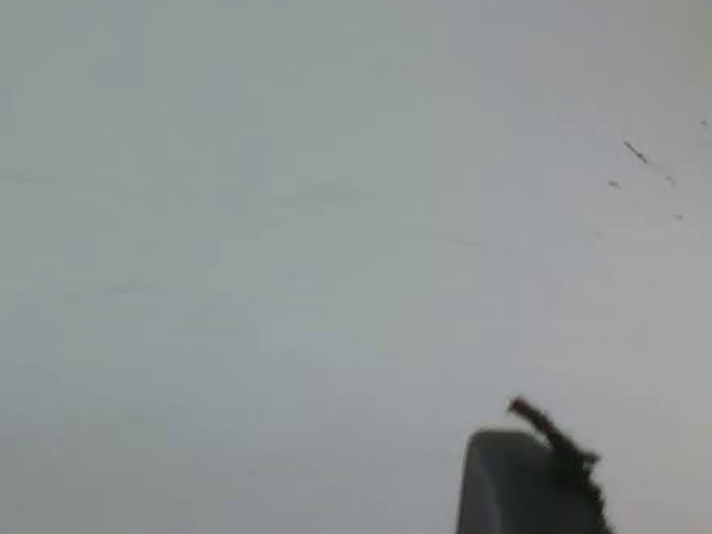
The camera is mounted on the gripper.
Operator: Depth estimate for point <72, 282>, please.
Robot: 29.1 cm
Operator: What's the camera depth reading for point <298, 25>?
Robot: 36.7 cm
Operator: need distance point <298, 25> to point <567, 146>
Robot: 7.2 cm
Operator: Is point <238, 222> nearer than 10 cm to the camera or not? Answer yes or no.
Robot: no
Operator: Depth-wise, which is further back, point <115, 282> or point <486, 5>?
Robot: point <486, 5>
Operator: Tell me how far it is between point <486, 5> and point <465, 62>.
Robot: 2.7 cm
Operator: How far back from the lens is point <567, 146>?
Robot: 35.8 cm
